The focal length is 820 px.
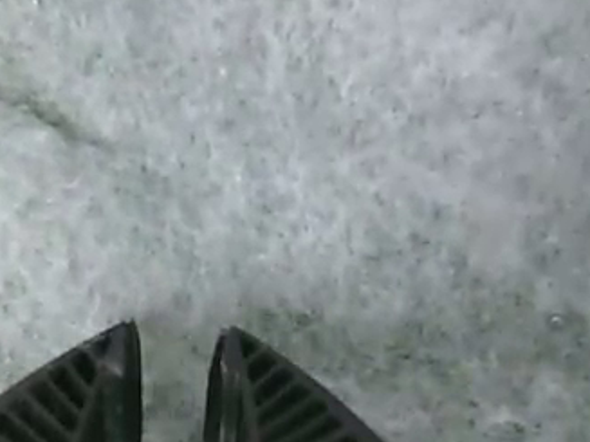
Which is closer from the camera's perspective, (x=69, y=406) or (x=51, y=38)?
(x=69, y=406)

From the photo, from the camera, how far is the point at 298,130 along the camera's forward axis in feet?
0.444

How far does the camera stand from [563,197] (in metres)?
0.140

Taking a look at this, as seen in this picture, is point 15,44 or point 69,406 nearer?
point 69,406

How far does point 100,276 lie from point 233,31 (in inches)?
1.81

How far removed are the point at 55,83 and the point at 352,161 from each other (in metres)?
0.050

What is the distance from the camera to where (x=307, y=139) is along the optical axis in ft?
0.445

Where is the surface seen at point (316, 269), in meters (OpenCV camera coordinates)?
(0.003, 0.008, 0.134)

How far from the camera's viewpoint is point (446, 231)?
13.7 cm

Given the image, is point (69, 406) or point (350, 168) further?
point (350, 168)

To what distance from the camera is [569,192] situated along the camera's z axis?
0.140 m

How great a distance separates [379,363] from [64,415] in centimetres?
5.3

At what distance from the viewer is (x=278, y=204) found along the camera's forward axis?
0.134 metres

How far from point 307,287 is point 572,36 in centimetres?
6.0

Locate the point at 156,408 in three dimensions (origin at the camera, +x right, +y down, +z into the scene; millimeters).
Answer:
(-22, 30, 129)

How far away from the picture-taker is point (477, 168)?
13.9cm

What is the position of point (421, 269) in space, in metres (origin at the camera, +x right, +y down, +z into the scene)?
(0.020, 0.008, 0.136)

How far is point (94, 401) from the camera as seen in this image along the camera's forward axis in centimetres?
10.3

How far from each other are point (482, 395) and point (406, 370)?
12mm

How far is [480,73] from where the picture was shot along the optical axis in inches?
5.51

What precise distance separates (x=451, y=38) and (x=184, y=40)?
44mm
